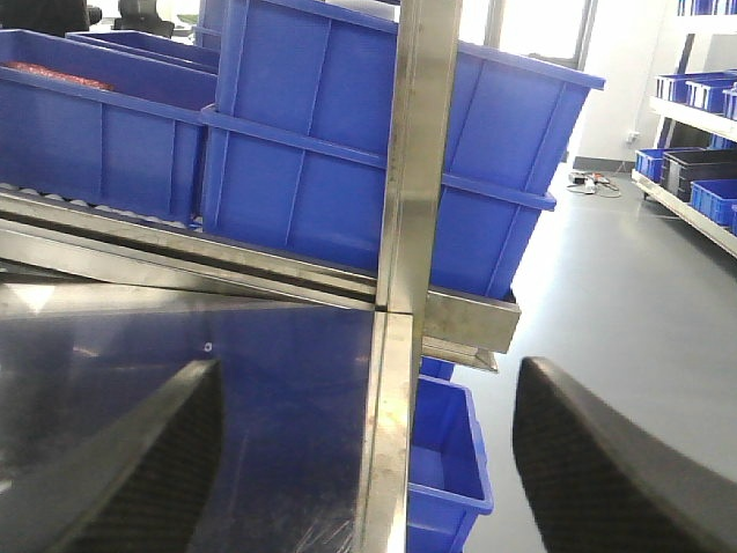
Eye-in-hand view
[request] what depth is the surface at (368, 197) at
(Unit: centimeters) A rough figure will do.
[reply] Somewhere near 78 cm.
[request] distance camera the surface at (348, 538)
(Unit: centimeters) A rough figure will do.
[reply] Roughly 42 cm.
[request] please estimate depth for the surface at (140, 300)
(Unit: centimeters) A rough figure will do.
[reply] Somewhere near 71 cm.
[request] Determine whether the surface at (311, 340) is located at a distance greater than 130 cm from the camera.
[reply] no
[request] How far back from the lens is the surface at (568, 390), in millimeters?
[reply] The depth is 103 mm.
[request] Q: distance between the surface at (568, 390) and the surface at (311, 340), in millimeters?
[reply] Around 567 mm.
